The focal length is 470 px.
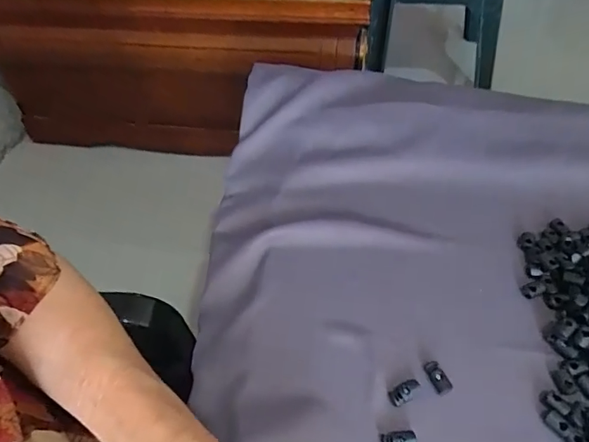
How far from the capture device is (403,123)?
460 millimetres

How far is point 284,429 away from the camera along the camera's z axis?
0.30 metres

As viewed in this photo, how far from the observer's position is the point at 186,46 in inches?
41.05

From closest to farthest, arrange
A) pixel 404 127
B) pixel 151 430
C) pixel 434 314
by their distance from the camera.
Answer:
pixel 151 430 < pixel 434 314 < pixel 404 127

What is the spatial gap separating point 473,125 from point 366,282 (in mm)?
213

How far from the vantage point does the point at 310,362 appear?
1.069ft

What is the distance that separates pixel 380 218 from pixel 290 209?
0.08 metres

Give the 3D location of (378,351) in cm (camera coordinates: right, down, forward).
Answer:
(5.9, 9.1, 33.3)

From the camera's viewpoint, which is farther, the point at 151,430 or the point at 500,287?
the point at 500,287

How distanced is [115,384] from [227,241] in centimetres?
16.9

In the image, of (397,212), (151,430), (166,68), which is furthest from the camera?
(166,68)

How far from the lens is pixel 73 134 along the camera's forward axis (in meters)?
1.37

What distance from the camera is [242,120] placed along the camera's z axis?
0.50 metres

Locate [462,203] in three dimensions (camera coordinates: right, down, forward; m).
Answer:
(0.148, -0.016, 0.412)

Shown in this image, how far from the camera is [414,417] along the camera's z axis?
30.4 centimetres

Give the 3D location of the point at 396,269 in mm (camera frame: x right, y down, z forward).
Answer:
(82, 39, 379)

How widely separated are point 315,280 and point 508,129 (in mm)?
258

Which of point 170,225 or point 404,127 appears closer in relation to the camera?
point 404,127

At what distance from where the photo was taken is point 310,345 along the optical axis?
334 mm

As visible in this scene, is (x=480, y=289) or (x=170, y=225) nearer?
(x=480, y=289)

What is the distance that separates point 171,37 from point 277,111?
67.6cm

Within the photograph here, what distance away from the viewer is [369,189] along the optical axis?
1.404ft

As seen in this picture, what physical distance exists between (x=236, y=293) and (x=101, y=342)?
0.11 metres
